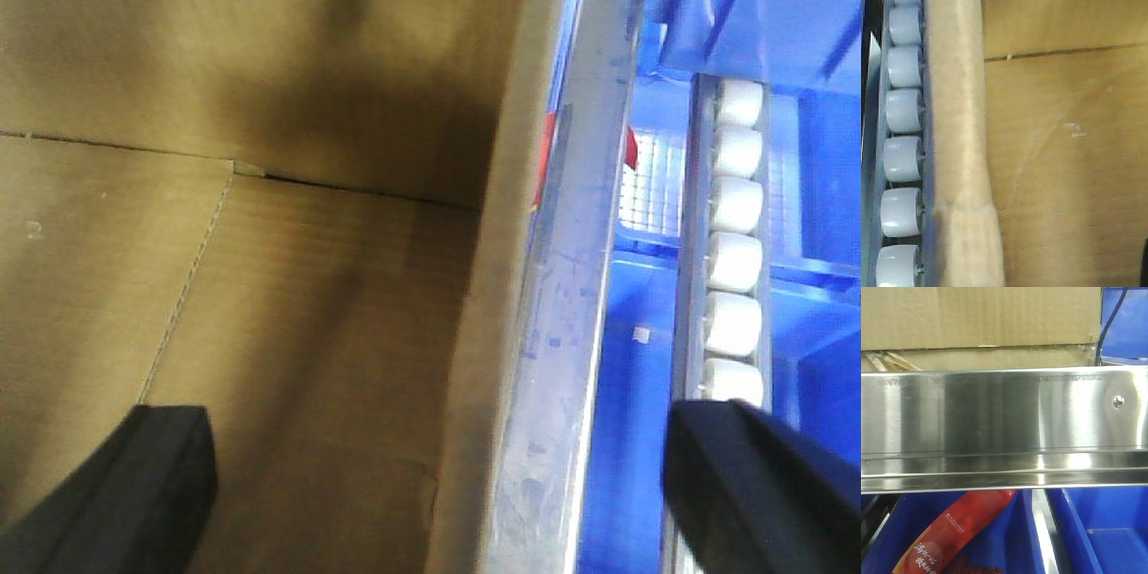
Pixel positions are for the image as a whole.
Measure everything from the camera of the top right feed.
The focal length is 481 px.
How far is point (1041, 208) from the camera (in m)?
0.288
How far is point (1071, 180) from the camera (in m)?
0.293
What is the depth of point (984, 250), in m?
0.091
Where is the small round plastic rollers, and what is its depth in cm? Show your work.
Position in the image: (901, 162)
Edges: (902, 136), (902, 181)
Span in pixels = 181 − 136 = 45 px
True span ≈ 3.0 cm
Distance from the camera = focal length × true span / span in pixels = 481 × 3.0 / 45 = 32.1 cm
